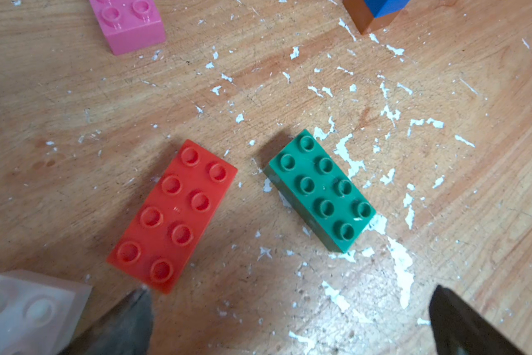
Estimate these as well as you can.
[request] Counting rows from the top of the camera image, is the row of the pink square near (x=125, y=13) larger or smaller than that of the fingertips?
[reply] smaller
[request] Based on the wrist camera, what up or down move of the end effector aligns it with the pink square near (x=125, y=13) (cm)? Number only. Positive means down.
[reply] -7.8
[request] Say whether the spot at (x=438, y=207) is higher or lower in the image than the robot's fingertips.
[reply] higher
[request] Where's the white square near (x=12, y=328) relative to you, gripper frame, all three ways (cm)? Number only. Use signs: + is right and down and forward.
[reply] (-10.8, +2.3, +0.6)
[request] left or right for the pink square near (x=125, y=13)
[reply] left
